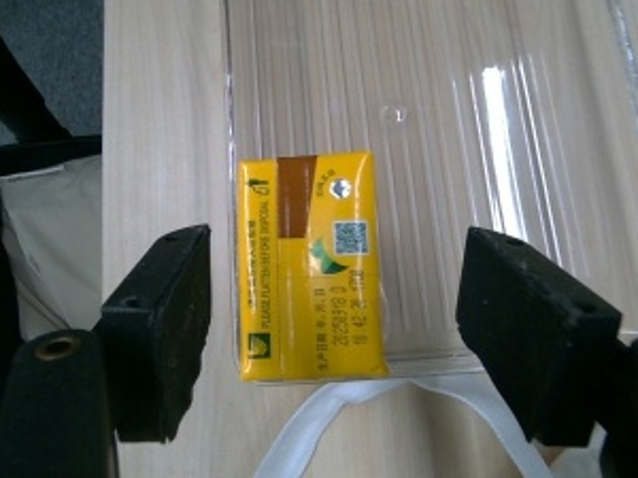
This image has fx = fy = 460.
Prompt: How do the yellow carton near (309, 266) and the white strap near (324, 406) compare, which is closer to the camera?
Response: The yellow carton.

